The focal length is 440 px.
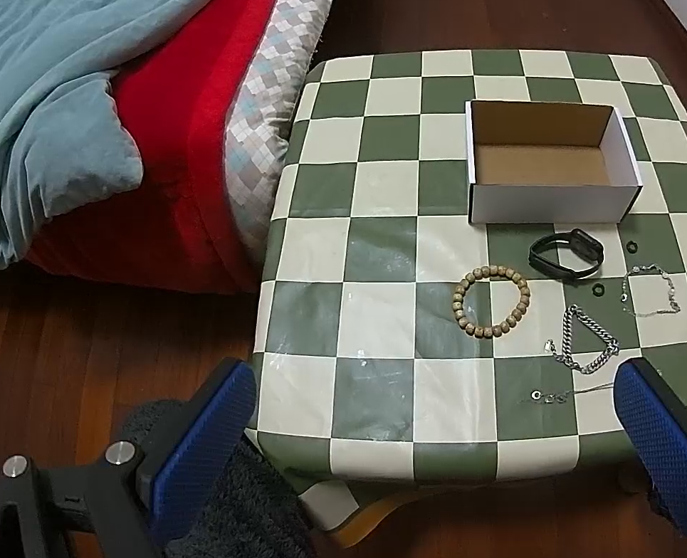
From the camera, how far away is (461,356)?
1.280ft

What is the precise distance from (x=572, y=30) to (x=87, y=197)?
58.24 inches

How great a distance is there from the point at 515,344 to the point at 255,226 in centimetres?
38.4

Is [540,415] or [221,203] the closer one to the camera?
[540,415]

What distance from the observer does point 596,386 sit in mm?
346

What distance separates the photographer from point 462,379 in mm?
381

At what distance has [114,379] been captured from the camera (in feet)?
3.13

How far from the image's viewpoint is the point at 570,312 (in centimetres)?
38.0

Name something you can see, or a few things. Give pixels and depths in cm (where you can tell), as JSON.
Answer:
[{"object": "thick silver chain", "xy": [586, 341]}, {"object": "empty white cardboard box", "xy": [547, 163], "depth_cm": 45.5}, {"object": "thin silver bracelet", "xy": [651, 291]}, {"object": "bed", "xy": [144, 35], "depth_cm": 60.3}, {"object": "fine necklace", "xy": [561, 396]}, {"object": "wooden bead bracelet", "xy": [491, 302]}]

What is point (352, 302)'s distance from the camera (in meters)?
0.44

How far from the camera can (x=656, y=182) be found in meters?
0.41

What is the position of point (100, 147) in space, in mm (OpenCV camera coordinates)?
(-329, -158, 496)

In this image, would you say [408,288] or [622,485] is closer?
[408,288]

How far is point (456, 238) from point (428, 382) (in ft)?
0.51

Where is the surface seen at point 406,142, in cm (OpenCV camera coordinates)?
(7.4, -16.6, 51.0)

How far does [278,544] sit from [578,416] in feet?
0.93

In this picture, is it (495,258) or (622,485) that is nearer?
(495,258)

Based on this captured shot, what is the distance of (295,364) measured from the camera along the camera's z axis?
16.61 inches
